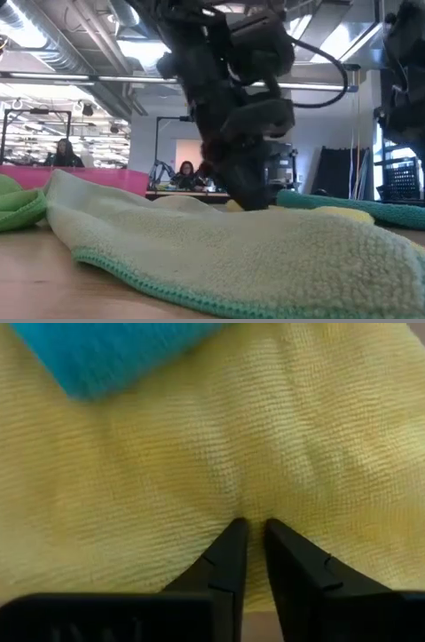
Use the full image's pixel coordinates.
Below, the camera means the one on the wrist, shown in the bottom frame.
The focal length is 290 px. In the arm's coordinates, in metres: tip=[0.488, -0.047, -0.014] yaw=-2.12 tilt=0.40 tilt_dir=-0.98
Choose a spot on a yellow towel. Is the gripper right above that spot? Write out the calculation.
Yellow towel: pixel (311, 438)
Where the gripper would land: (251, 535)
Offset right in the picture: about 0.017 m
Offset up in the picture: about 0.035 m
Picture right, in the arm's axes = (cos(yaw), sin(yaw)) = (cos(-2.12), sin(-2.12)) = (-0.522, -0.853)
Picture up, in the arm's axes = (-sin(yaw), cos(yaw)) = (0.853, -0.522)
Move = offset right * picture right + offset up * picture up = 0.017 * (-0.522, -0.853) + 0.035 * (0.853, -0.522) = (0.021, -0.033) m
New position = tip + move = (0.488, -0.047) + (0.021, -0.033) = (0.509, -0.080) m
Distance to move = sqrt(0.021^2 + (-0.033)^2) = 0.039 m
Lined up (within 0.02 m)? 0.039 >= 0.02, so no
